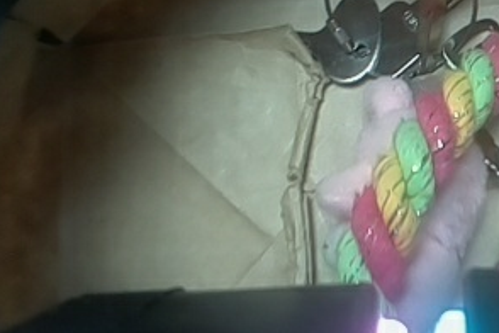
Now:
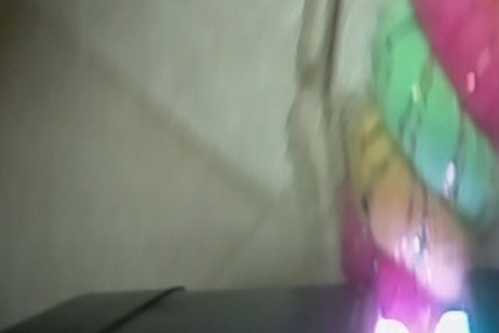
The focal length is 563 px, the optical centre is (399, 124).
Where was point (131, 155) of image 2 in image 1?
[201, 213]
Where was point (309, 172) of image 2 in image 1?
[291, 226]
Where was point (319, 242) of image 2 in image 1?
[294, 262]
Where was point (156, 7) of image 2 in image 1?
[219, 138]
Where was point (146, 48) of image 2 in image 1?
[213, 159]
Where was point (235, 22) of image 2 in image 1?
[258, 148]
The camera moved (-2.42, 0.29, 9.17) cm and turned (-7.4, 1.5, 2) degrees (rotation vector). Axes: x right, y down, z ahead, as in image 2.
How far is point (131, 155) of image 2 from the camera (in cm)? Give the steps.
Same point in image 1: (201, 213)
Lens distortion: small
With the camera's turn undone = (201, 213) rotated by (7.4, -1.5, -2) degrees = (189, 147)
Parallax in x = 189 - 131 = 58 px
Pixels from centre = 189 - 399 = -210 px
Depth = (focal length * move right - pixels from centre * move ahead) / parallax = (563 * (-2.42) - (-210) * 9.17) / 58 = (-1362.46 - (-1925.7)) / 58 = 563.24 / 58 = 9.7 cm
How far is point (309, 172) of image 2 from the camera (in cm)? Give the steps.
Same point in image 1: (291, 226)
Lens distortion: small
With the camera's turn undone = (291, 226) rotated by (7.4, -1.5, -2) degrees = (280, 156)
Parallax in x = 280 - 309 = -29 px
Pixels from centre = 280 - 399 = -119 px
Depth = (focal length * move right - pixels from centre * move ahead) / parallax = (563 * (-2.42) - (-119) * 9.17) / (-29) = (-1362.46 - (-1091.23)) / (-29) = -271.23 / (-29) = 9.4 cm
